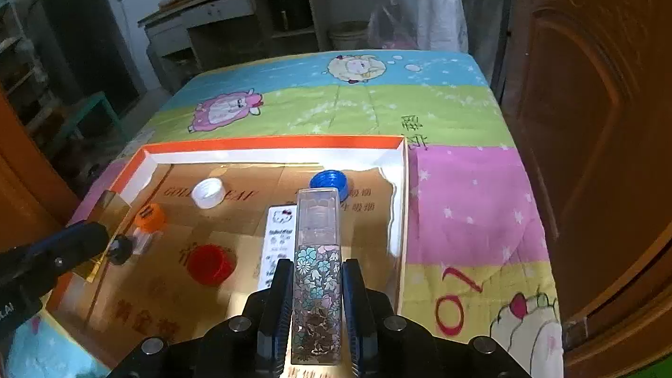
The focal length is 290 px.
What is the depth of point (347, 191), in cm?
23.3
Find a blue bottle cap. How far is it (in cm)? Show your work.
Pixel: (334, 178)
Edge pixels: (315, 174), (348, 190)
Size in pixels = √((348 - 315)² + (190 - 174)²) = 37 px
Real size ≈ 3.1 cm
Distance = focal length × real size / size in pixels = 290 × 3.1 / 37 = 24.3 cm
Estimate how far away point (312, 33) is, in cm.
150.6
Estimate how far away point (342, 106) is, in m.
0.336
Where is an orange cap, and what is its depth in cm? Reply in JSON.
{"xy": [151, 217], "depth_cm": 23.8}
